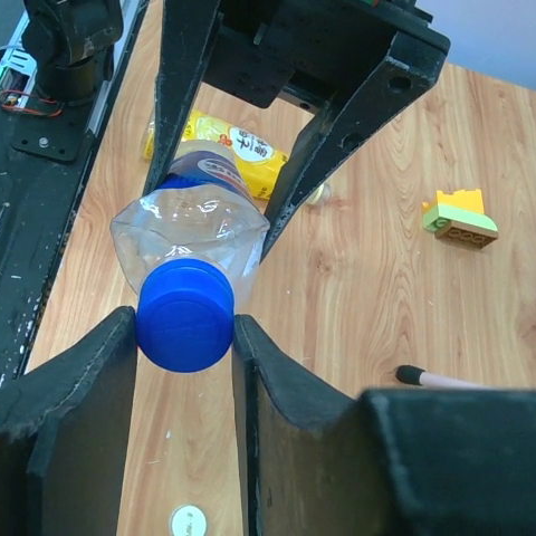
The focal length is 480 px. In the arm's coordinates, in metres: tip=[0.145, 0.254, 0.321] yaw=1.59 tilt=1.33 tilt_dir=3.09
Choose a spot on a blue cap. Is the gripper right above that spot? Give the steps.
Blue cap: pixel (185, 296)
Going straight down, the gripper lands at: (183, 323)
Offset right in the picture ≈ -0.002 m
Offset up in the picture ≈ 0.003 m
Picture right, in the arm's axes = (cos(yaw), sin(yaw)) = (cos(1.59), sin(1.59)) = (-0.019, 1.000)
Picture up, in the arm's axes = (-sin(yaw), cos(yaw)) = (-1.000, -0.019)
Move = offset right × picture right + offset up × picture up = -0.002 × (-0.019, 1.000) + 0.003 × (-1.000, -0.019) = (-0.003, -0.002) m
Target = tip + move = (0.145, 0.254) + (-0.003, -0.002) = (0.142, 0.252) m
Length of the move = √((-0.003)² + (-0.002)²) = 0.004 m
Lined up (within 0.02 m)? 0.004 < 0.02, so yes
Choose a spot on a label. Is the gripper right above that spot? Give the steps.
Label: pixel (195, 170)
Going straight down, the gripper lands at: (183, 323)
Offset right in the picture ≈ 0.016 m
Offset up in the picture ≈ 0.097 m
Picture right, in the arm's axes = (cos(yaw), sin(yaw)) = (cos(1.59), sin(1.59)) = (-0.019, 1.000)
Picture up, in the arm's axes = (-sin(yaw), cos(yaw)) = (-1.000, -0.019)
Move = offset right × picture right + offset up × picture up = 0.016 × (-0.019, 1.000) + 0.097 × (-1.000, -0.019) = (-0.097, 0.014) m
Target = tip + move = (0.145, 0.254) + (-0.097, 0.014) = (0.048, 0.268) m
Length of the move = √((-0.097)² + 0.014²) = 0.098 m
Lined up (within 0.02 m)? 0.098 ≥ 0.02, so no
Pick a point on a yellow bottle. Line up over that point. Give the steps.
Yellow bottle: pixel (258, 159)
Going straight down, the gripper lands at: (183, 323)
Offset right in the picture ≈ 0.132 m
Offset up in the picture ≈ 0.277 m
Picture right, in the arm's axes = (cos(yaw), sin(yaw)) = (cos(1.59), sin(1.59)) = (-0.019, 1.000)
Picture up, in the arm's axes = (-sin(yaw), cos(yaw)) = (-1.000, -0.019)
Move = offset right × picture right + offset up × picture up = 0.132 × (-0.019, 1.000) + 0.277 × (-1.000, -0.019) = (-0.280, 0.127) m
Target = tip + move = (0.145, 0.254) + (-0.280, 0.127) = (-0.135, 0.381) m
Length of the move = √((-0.280)² + 0.127²) = 0.307 m
Lined up to begin with (within 0.02 m)? 0.307 ≥ 0.02, so no
